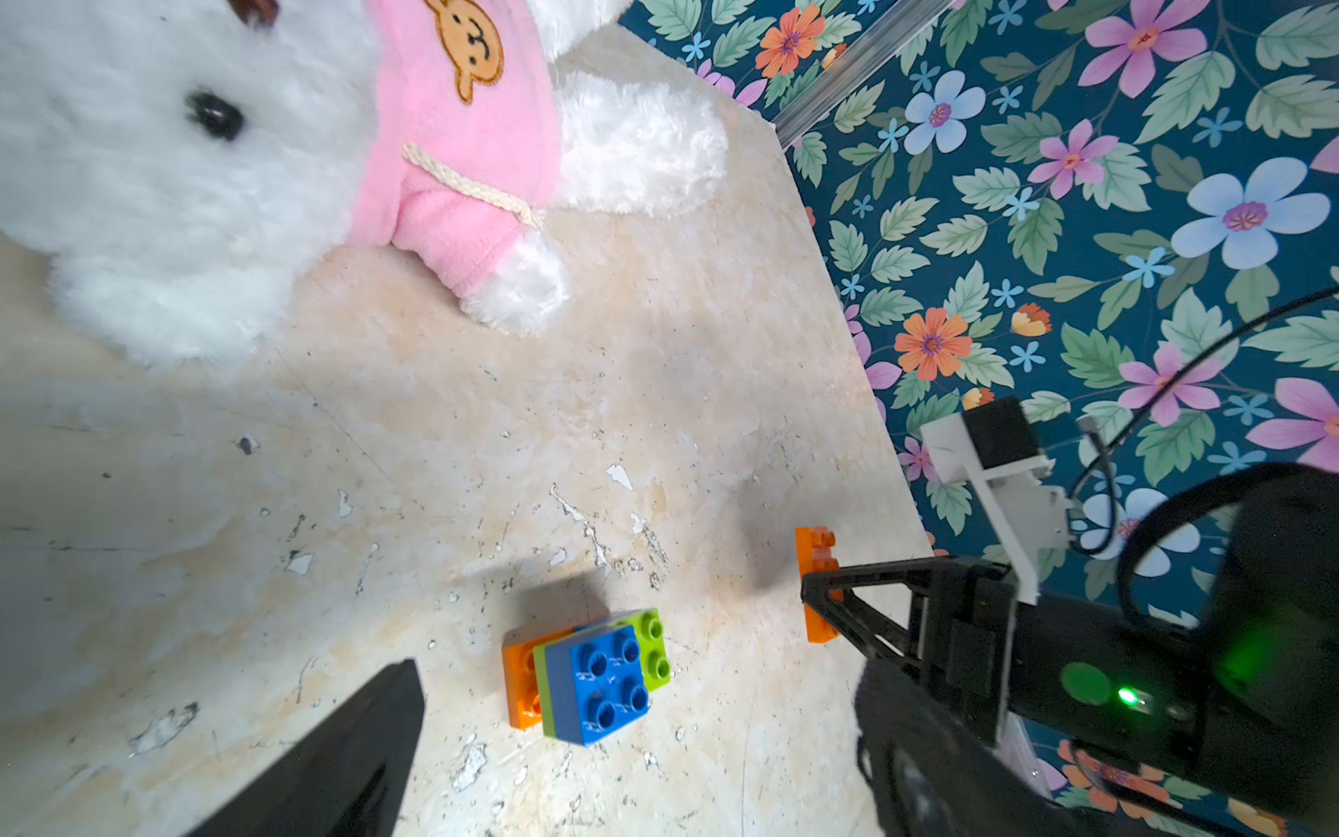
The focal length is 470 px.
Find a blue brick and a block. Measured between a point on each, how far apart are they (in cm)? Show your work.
Blue brick: pixel (597, 687), depth ≈ 17.8 cm
Block: pixel (518, 655), depth ≈ 20.9 cm
Offset in the image plane ≈ 3.9 cm
Depth offset = 20.9 - 17.8 = 3.1 cm
Total distance = sqrt(offset in the image plane^2 + depth offset^2) = sqrt(3.9^2 + 3.1^2) = 5.0 cm
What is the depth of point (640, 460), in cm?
30.6
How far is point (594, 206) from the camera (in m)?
0.282
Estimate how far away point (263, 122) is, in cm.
13.7
